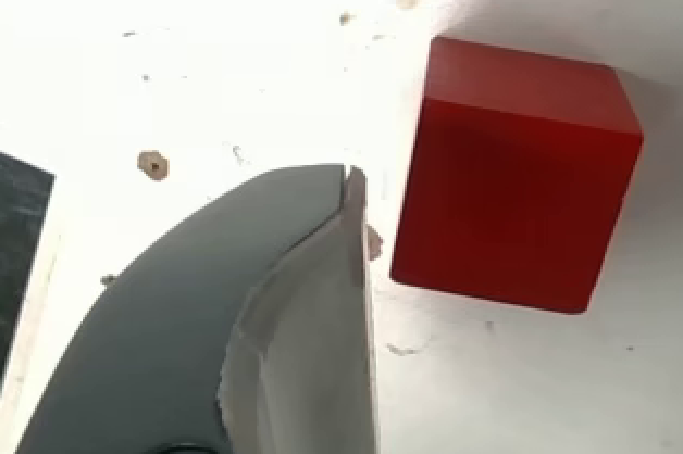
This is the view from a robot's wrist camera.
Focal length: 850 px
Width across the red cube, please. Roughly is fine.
4 cm
